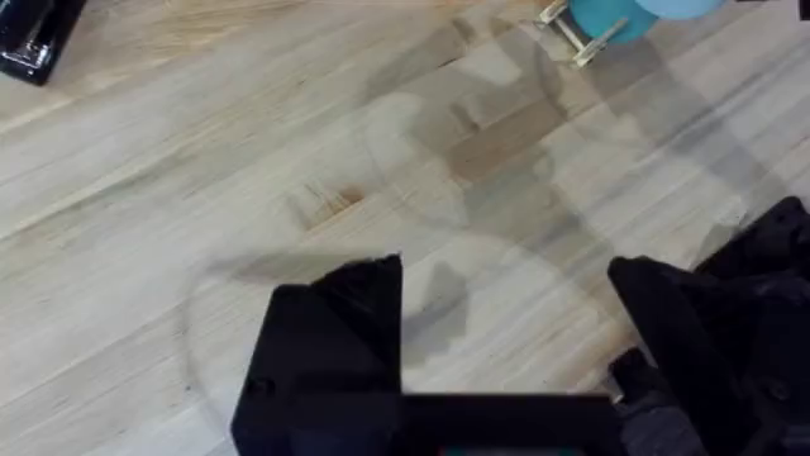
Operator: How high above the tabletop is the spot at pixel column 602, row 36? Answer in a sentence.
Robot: It's 1.5 inches up.
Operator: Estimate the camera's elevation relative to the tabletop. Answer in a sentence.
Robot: The camera is at 19.7 inches.
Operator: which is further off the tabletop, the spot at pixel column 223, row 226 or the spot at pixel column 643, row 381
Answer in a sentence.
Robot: It's the spot at pixel column 643, row 381.
